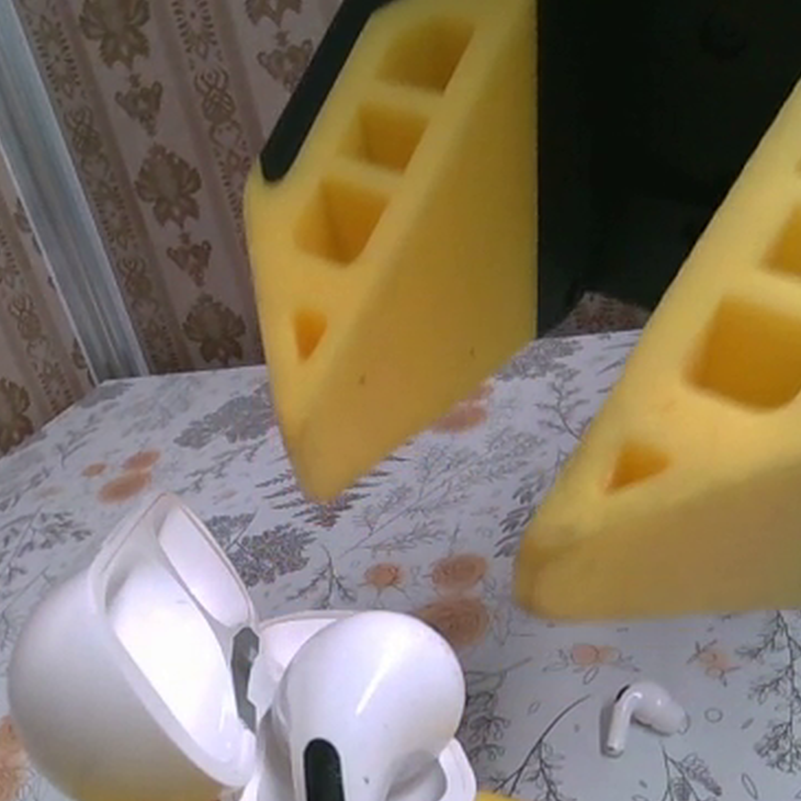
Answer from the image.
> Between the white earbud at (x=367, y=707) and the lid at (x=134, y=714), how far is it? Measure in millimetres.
19
